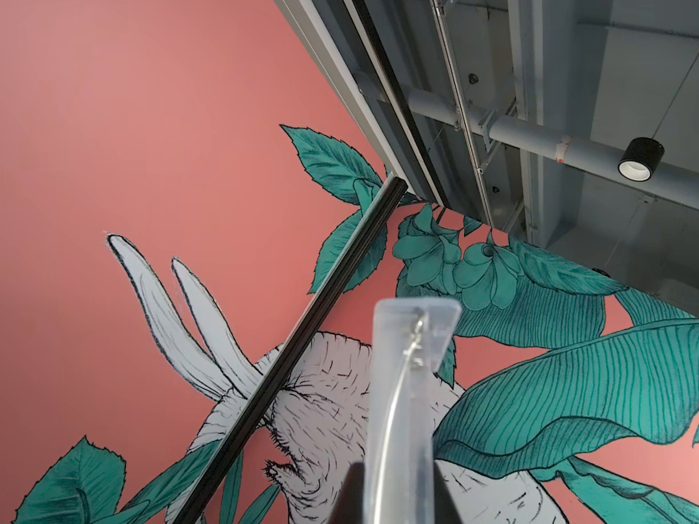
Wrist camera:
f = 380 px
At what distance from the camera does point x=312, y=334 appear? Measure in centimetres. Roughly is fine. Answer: Approximately 87 cm
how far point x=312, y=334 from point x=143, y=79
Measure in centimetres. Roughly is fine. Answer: Approximately 55 cm
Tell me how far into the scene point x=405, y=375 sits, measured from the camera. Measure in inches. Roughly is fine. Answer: Approximately 3 in
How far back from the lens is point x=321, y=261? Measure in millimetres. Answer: Approximately 863 mm
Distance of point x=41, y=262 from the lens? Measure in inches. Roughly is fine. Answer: Approximately 20 in
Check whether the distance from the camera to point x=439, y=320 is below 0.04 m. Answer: No
